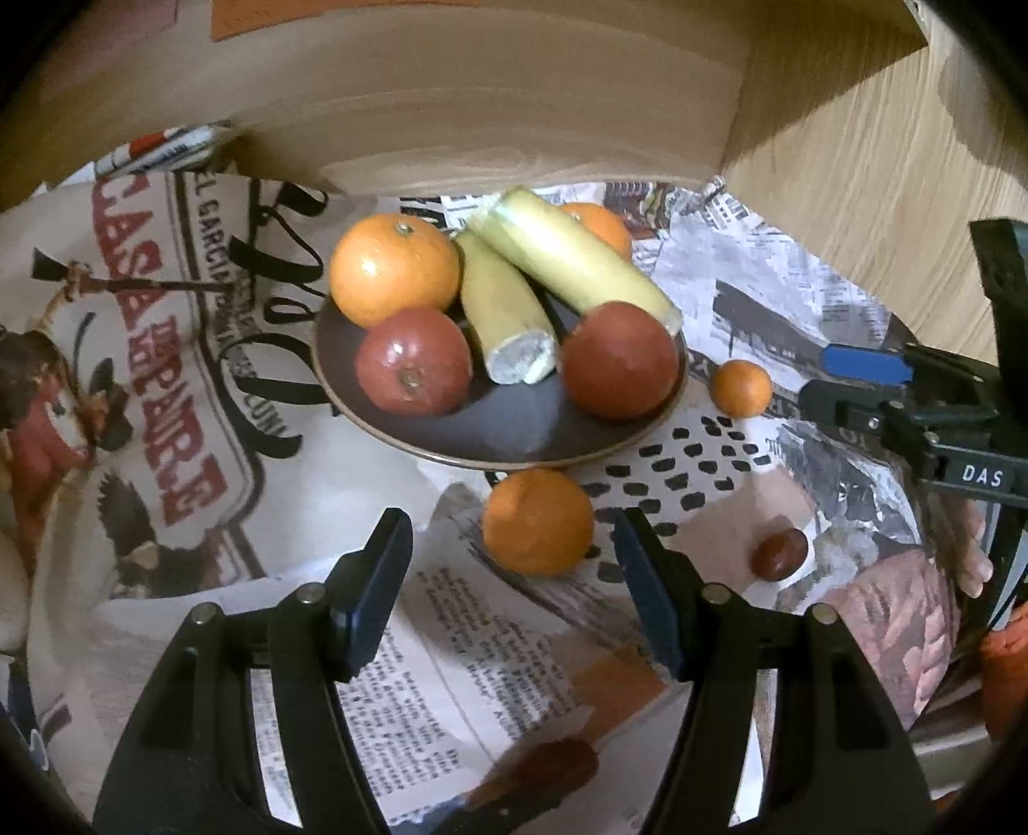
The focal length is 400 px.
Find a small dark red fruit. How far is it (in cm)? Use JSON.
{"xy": [416, 358], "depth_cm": 13.9}
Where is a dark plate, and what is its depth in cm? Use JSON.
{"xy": [512, 427], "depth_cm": 16.5}
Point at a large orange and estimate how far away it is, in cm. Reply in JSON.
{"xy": [601, 221], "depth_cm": 20.4}
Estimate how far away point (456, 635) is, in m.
0.115
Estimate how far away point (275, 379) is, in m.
0.174
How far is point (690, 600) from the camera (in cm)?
7.2
